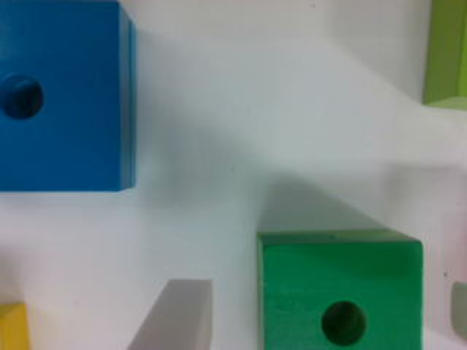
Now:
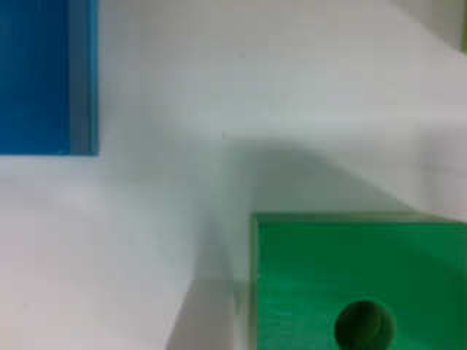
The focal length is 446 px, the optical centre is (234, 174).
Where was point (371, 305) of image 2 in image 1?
[350, 304]
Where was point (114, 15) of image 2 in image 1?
[147, 78]
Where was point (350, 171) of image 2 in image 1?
[335, 198]
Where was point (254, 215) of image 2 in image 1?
[258, 236]
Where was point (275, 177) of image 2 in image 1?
[274, 203]
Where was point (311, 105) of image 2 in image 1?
[303, 146]
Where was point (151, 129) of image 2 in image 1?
[176, 166]
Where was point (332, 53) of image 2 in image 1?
[318, 105]
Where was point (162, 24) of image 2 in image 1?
[185, 84]
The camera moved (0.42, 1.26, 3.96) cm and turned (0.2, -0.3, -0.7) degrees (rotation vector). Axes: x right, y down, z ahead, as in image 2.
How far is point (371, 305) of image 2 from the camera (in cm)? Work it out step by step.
In image 1: (350, 304)
Lens distortion: small
Without the rotation = (350, 304) rotated by (-0.2, 0.3, 0.7) degrees = (351, 307)
Parallax in x = 351 − 371 = -20 px
Pixels from centre = 351 − 234 = 117 px
Depth = (focal length × move right − pixels from centre × move ahead) ÷ parallax = (446 × 0.42 − 117 × 3.96) ÷ (-20) = (187.32 − 463.32) ÷ (-20) = -276 ÷ (-20) = 13.8 cm
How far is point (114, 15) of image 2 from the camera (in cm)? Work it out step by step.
In image 1: (147, 78)
Lens distortion: small
Without the rotation = (147, 78) rotated by (-0.2, 0.3, 0.7) degrees = (151, 79)
Parallax in y = 79 − 15 = 64 px
Pixels from centre = 79 − 174 = -95 px
Depth = (focal length × move down − pixels from centre × move ahead) ÷ parallax = (446 × 1.26 − (-95) × 3.96) ÷ 64 = (561.96 − (-376.2)) ÷ 64 = 938.16 ÷ 64 = 14.7 cm
